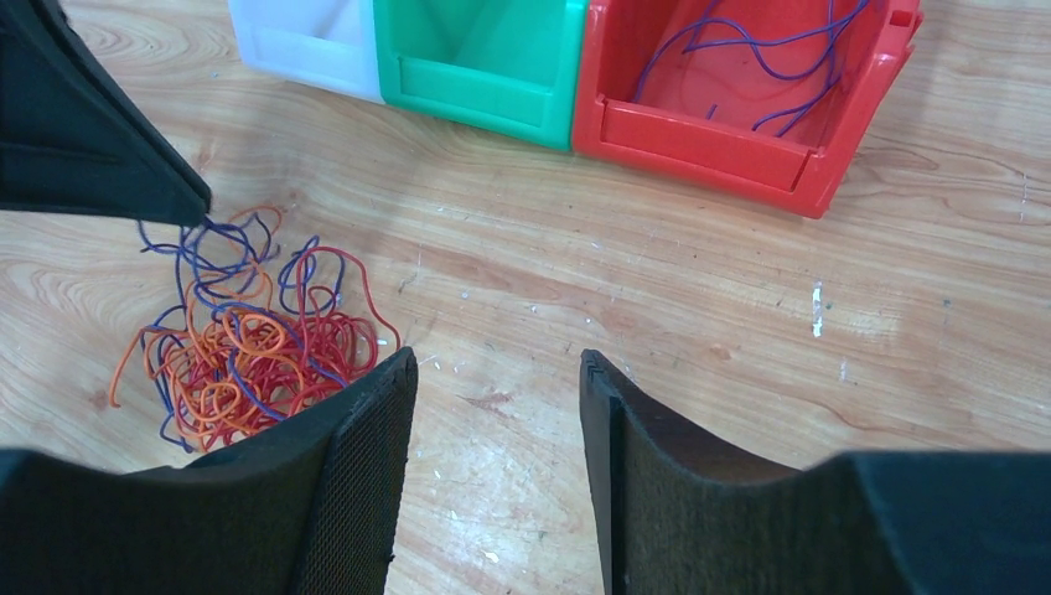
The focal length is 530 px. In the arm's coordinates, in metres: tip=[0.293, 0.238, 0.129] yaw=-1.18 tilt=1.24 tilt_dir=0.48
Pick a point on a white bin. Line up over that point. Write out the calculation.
White bin: at (290, 48)
Going straight down, the gripper lands at: (572, 420)
Error right in the picture: about -0.161 m
Error up in the picture: about 0.225 m
Picture right, in the arm's axes = (cos(yaw), sin(yaw)) = (cos(-1.18), sin(-1.18)) = (0.381, -0.925)
Picture up, in the arm's axes = (-sin(yaw), cos(yaw)) = (0.925, 0.381)
Move = error right * picture right + error up * picture up = -0.161 * (0.381, -0.925) + 0.225 * (0.925, 0.381) = (0.147, 0.235) m
Target = tip + move = (0.293, 0.238) + (0.147, 0.235) = (0.440, 0.473) m
Length of the move = sqrt(0.147^2 + 0.235^2) = 0.277 m
Already lined up (within 0.02 m)? 0.277 >= 0.02, so no
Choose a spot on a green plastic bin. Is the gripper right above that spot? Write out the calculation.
Green plastic bin: at (480, 56)
Going straight down, the gripper lands at: (572, 420)
Error right in the picture: about -0.050 m
Error up in the picture: about 0.227 m
Picture right, in the arm's axes = (cos(yaw), sin(yaw)) = (cos(-1.18), sin(-1.18)) = (0.381, -0.925)
Picture up, in the arm's axes = (-sin(yaw), cos(yaw)) = (0.925, 0.381)
Move = error right * picture right + error up * picture up = -0.050 * (0.381, -0.925) + 0.227 * (0.925, 0.381) = (0.191, 0.133) m
Target = tip + move = (0.293, 0.238) + (0.191, 0.133) = (0.484, 0.371) m
Length of the move = sqrt(0.191^2 + 0.133^2) = 0.233 m
Lined up (within 0.02 m)? 0.233 >= 0.02, so no
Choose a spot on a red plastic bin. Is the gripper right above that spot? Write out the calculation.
Red plastic bin: at (655, 133)
Going straight down, the gripper lands at: (572, 420)
Error right in the picture: about 0.050 m
Error up in the picture: about 0.122 m
Picture right, in the arm's axes = (cos(yaw), sin(yaw)) = (cos(-1.18), sin(-1.18)) = (0.381, -0.925)
Picture up, in the arm's axes = (-sin(yaw), cos(yaw)) = (0.925, 0.381)
Move = error right * picture right + error up * picture up = 0.050 * (0.381, -0.925) + 0.122 * (0.925, 0.381) = (0.132, 0.000) m
Target = tip + move = (0.293, 0.238) + (0.132, 0.000) = (0.425, 0.238) m
Length of the move = sqrt(0.132^2 + 0.000^2) = 0.132 m
Lined up (within 0.02 m)? 0.132 >= 0.02, so no
